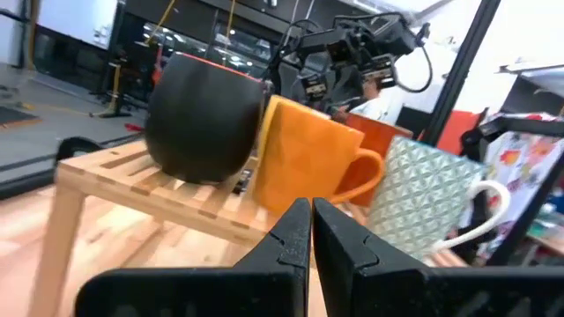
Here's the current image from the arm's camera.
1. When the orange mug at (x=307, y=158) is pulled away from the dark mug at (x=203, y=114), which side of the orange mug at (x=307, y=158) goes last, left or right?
Left.
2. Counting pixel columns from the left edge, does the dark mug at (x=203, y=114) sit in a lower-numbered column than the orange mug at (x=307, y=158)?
Yes.
